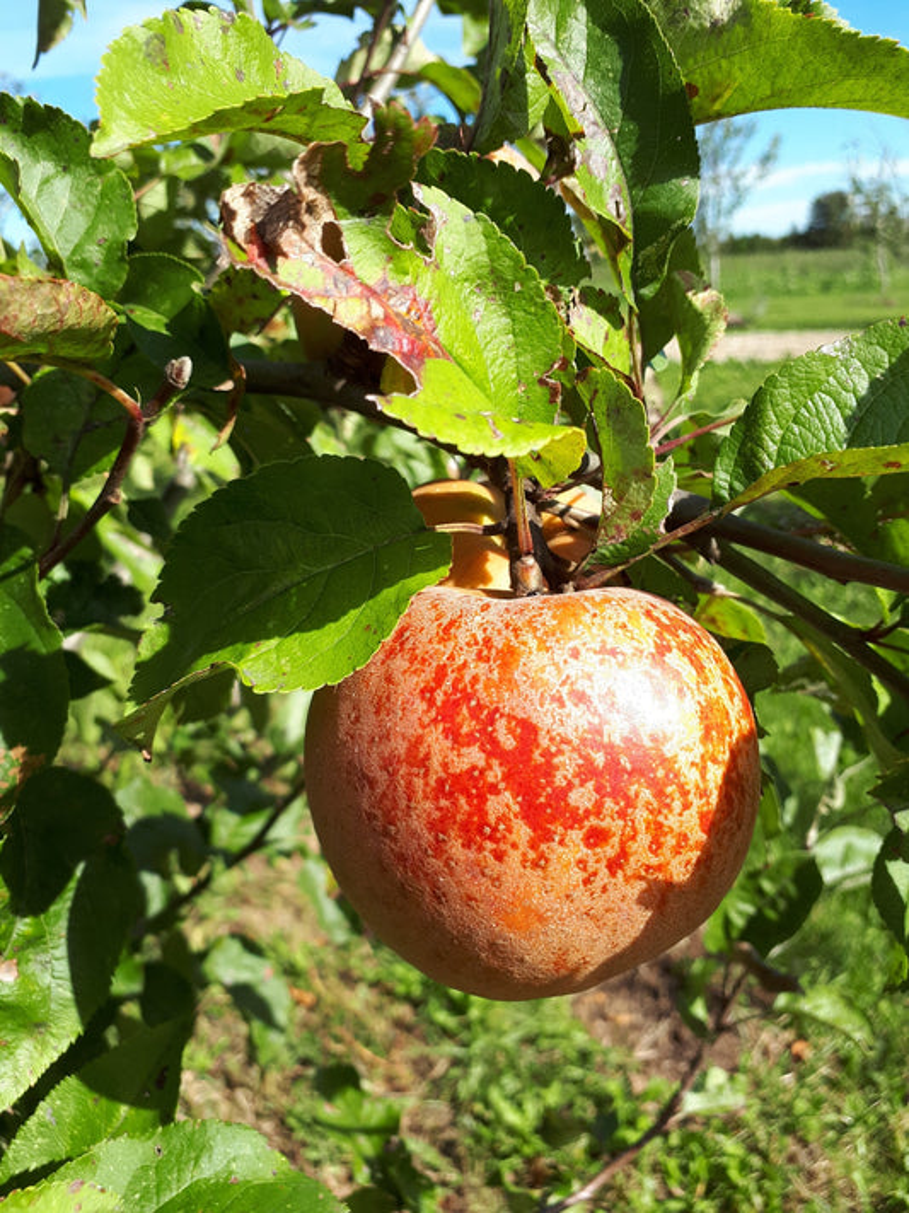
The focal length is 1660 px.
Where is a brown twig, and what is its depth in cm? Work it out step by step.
Position in the image: (121, 456)
Opposite edges: (46, 575), (174, 359)
Apparent size = sqrt((174 - 46)^2 + (575 - 359)^2) = 251 px
Real size ≈ 4.8 cm
Depth = focal length * real size / apparent size = 1660 * 4.8 / 251 = 31.7 cm
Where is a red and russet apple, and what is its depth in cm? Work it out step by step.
Position in the image: (534, 783)
Opposite edges: (316, 821), (756, 749)
Apparent size = sqrt((756 - 316)^2 + (821 - 749)^2) = 446 px
Real size ≈ 7.7 cm
Depth = focal length * real size / apparent size = 1660 * 7.7 / 446 = 28.7 cm
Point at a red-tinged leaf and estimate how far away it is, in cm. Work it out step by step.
Position in the image: (423, 311)
Opposite edges: (249, 185), (584, 441)
Apparent size = sqrt((584 - 249)^2 + (441 - 185)^2) = 422 px
Real size ≈ 7.1 cm
Depth = focal length * real size / apparent size = 1660 * 7.1 / 422 = 27.9 cm
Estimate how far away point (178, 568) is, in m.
0.295
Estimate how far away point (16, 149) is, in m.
0.317
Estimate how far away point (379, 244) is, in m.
0.281
